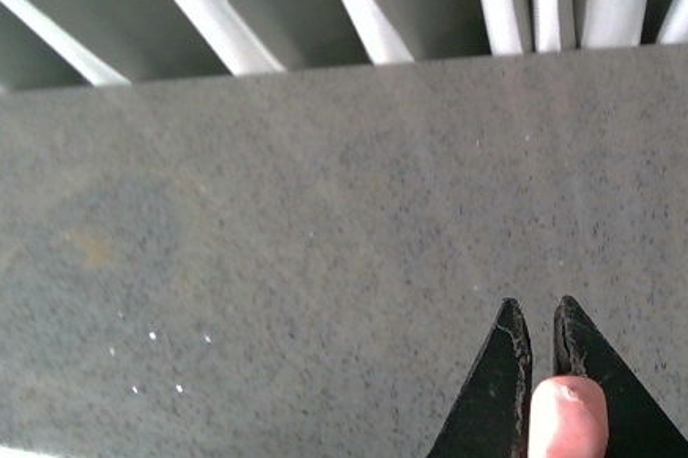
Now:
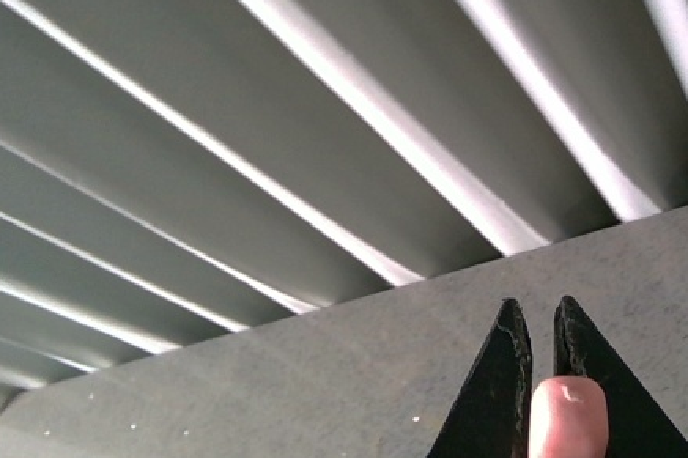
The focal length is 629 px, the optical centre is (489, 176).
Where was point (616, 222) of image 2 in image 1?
[364, 63]
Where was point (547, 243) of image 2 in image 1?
[281, 69]
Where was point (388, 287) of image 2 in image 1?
[82, 83]
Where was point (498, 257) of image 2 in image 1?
[222, 74]
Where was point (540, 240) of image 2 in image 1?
[275, 64]
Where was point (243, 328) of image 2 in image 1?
out of view
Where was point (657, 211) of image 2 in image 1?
[409, 59]
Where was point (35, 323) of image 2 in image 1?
out of view
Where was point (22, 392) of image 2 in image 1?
out of view
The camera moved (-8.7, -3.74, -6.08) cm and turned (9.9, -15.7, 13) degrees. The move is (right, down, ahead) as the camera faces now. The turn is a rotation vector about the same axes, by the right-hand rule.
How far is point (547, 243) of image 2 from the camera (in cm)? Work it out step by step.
Same point in image 1: (281, 69)
Lens distortion: small
With the camera's turn undone = (281, 69) rotated by (-9.9, 15.7, -13) degrees = (455, 209)
Shift in x = 455 - 547 = -92 px
Pixels from centre = 455 - 489 = -34 px
Depth = (focal length × move right - pixels from centre × move ahead) / shift = (629 × (-8.7) - (-34) × (-6.08)) / (-92) = (-5472.3 - 206.72) / (-92) = -5679.02 / (-92) = 61.7 cm
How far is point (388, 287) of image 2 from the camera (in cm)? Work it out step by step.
Same point in image 1: (82, 83)
Lens distortion: small
With the camera's turn undone = (82, 83) rotated by (-9.9, 15.7, -13) degrees = (296, 261)
Shift in x = 296 - 388 = -92 px
Pixels from centre = 296 - 489 = -193 px
Depth = (focal length × move right - pixels from centre × move ahead) / shift = (629 × (-8.7) - (-193) × (-6.08)) / (-92) = (-5472.3 - 1173.44) / (-92) = -6645.74 / (-92) = 72.2 cm
